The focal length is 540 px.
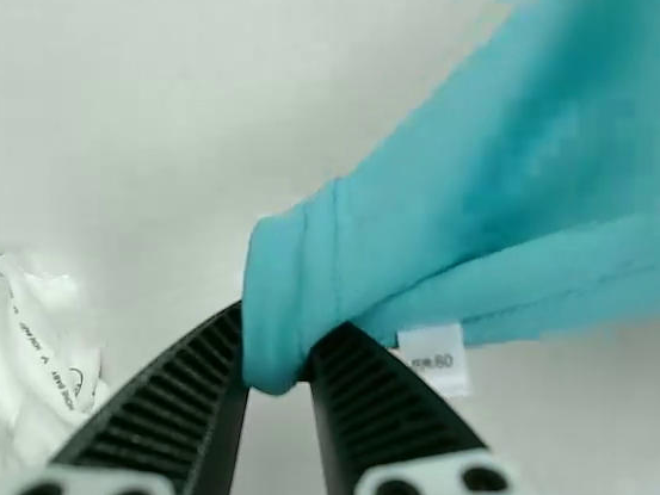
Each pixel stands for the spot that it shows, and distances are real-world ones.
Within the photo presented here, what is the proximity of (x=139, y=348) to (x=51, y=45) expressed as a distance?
0.23 m

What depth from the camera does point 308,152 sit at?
0.33m

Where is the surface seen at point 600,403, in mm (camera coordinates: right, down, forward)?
(138, 79, 283)

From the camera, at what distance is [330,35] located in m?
0.33

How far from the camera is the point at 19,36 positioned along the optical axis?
0.40m

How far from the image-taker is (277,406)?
0.34 m

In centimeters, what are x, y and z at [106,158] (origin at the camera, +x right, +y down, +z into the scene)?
(-15.9, -6.4, 37.8)

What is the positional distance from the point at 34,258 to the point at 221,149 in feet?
0.57

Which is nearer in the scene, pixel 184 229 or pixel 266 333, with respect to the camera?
pixel 266 333

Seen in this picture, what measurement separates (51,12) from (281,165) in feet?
0.73

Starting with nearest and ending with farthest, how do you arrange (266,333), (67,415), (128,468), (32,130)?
1. (128,468)
2. (266,333)
3. (67,415)
4. (32,130)

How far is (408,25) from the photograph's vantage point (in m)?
0.31

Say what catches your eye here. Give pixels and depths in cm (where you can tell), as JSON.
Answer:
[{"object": "crumpled white cloth", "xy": [12, 353], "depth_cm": 35.5}, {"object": "teal shirt", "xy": [501, 220]}]

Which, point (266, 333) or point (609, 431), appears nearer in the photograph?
point (266, 333)

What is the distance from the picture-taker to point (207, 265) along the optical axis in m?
0.35

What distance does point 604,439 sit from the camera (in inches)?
11.12

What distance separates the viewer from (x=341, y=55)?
32.6 centimetres
